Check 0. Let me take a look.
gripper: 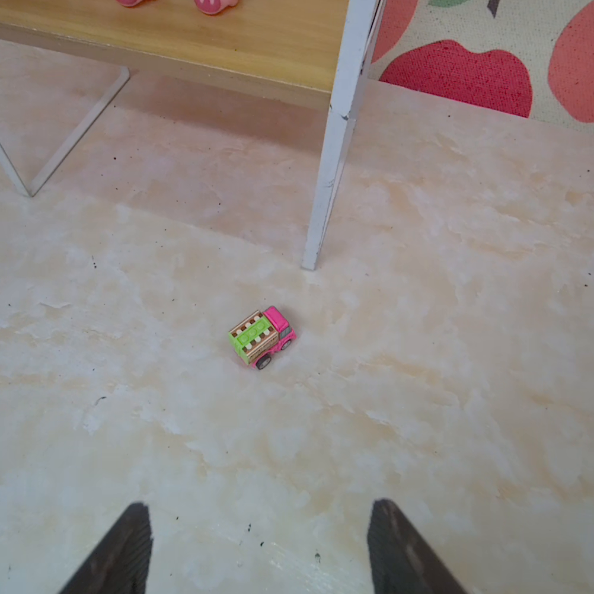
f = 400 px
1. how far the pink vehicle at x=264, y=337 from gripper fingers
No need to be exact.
19 centimetres.
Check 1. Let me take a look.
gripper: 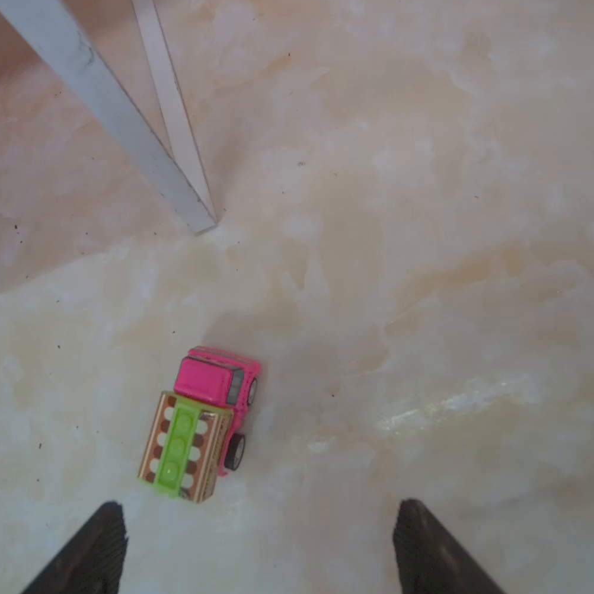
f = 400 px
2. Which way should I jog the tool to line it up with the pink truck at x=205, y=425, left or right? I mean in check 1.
Left.
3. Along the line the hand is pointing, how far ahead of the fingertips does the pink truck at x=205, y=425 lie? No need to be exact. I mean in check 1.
4 centimetres.
